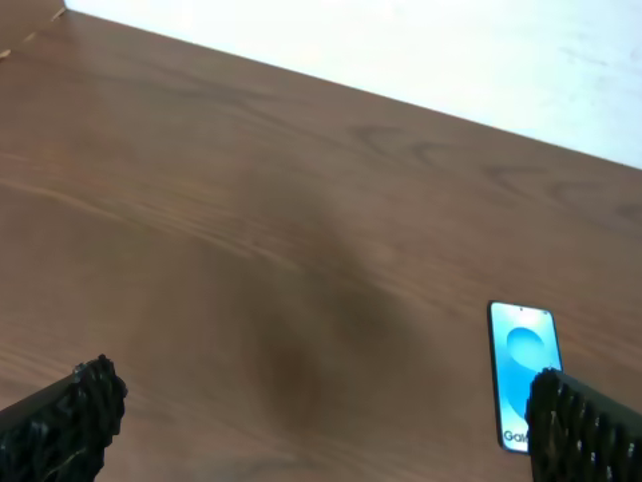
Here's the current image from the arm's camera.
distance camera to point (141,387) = 0.395 m
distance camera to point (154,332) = 0.425 m
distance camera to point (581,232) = 0.578 m
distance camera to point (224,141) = 0.580 m
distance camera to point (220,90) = 0.636 m
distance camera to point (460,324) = 0.476 m
